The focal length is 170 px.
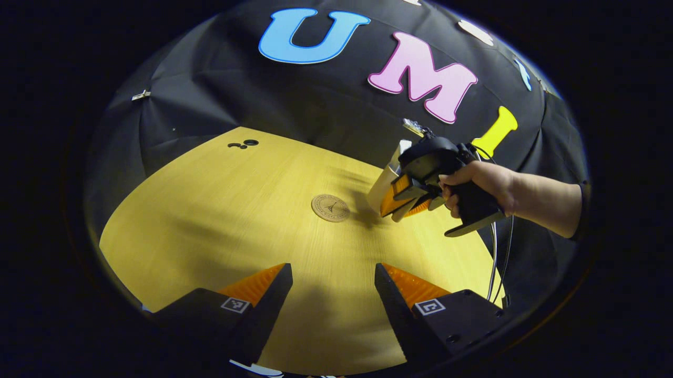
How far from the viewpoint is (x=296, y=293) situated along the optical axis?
204 millimetres

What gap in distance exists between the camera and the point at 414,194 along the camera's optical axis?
27.8 cm

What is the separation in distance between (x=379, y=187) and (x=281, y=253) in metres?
0.255

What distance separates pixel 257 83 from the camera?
38.5 cm

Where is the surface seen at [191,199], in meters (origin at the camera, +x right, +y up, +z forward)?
(-0.296, -0.013, 0.249)

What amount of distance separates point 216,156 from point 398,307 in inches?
20.63

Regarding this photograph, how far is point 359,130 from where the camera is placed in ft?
1.742

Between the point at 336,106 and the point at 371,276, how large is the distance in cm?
53.0

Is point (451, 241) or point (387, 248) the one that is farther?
point (451, 241)

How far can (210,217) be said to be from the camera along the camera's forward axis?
244 millimetres

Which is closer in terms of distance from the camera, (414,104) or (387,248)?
(387,248)

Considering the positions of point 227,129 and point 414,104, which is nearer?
point 414,104

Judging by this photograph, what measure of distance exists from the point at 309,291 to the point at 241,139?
1.780ft

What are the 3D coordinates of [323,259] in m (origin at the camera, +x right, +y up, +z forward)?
(-0.024, -0.128, 0.272)

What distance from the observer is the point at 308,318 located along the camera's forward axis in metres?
0.174

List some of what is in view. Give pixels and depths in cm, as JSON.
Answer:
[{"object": "coaster", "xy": [330, 208], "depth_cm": 38.2}, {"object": "bench", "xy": [221, 210], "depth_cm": 26.7}]

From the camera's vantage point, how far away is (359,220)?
384 millimetres

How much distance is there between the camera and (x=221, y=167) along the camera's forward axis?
353 mm
